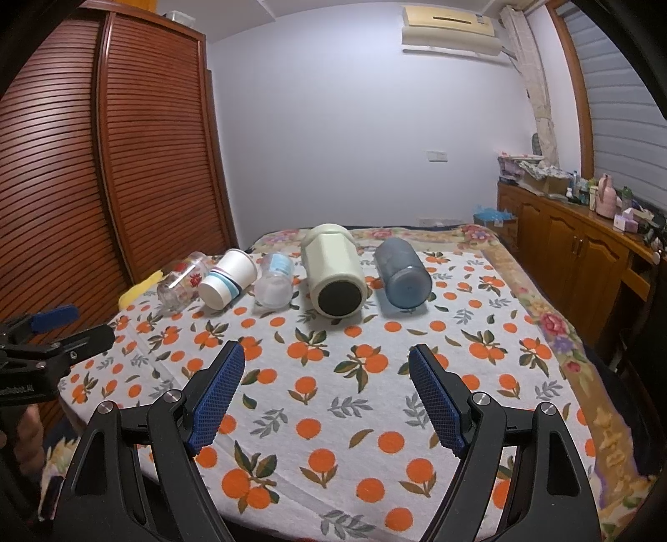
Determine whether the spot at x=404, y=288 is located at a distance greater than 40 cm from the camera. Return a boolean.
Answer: false
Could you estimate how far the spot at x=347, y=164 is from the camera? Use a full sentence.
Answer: The distance between the lens and the spot at x=347, y=164 is 204.6 cm.
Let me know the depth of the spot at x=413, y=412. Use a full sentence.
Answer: The spot at x=413, y=412 sits 18.9 cm from the camera.
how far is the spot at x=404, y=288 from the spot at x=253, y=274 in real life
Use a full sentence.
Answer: Between the spot at x=253, y=274 and the spot at x=404, y=288, the distance is 23.8 cm.
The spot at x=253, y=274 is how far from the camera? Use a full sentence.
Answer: Looking through the camera, the spot at x=253, y=274 is about 40.6 cm away.
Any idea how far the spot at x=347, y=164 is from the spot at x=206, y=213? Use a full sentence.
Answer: As the crow flies, the spot at x=347, y=164 to the spot at x=206, y=213 is 132.2 cm.
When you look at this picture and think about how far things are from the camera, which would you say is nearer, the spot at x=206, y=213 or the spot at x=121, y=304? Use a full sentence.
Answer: Of the spot at x=206, y=213 and the spot at x=121, y=304, the lower depth value goes to the spot at x=121, y=304.
